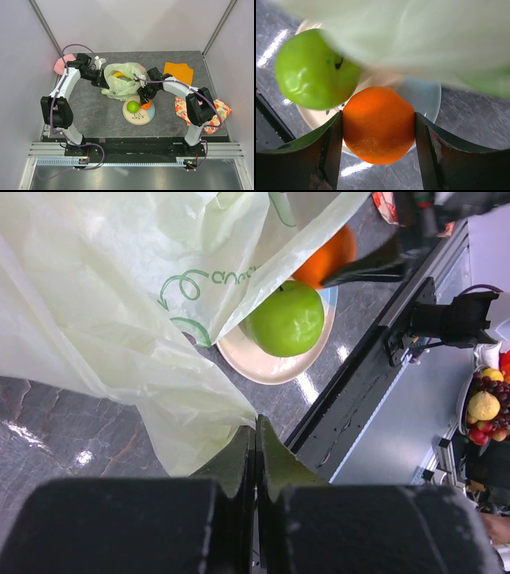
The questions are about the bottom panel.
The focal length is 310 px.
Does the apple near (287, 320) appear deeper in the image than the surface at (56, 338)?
yes

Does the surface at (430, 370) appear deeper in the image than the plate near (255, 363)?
yes

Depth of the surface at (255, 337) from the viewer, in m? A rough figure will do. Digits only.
0.32

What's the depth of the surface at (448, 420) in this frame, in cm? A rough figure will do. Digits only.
91

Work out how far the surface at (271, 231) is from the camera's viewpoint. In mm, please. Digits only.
207

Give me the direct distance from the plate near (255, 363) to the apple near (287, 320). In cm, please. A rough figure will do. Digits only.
9

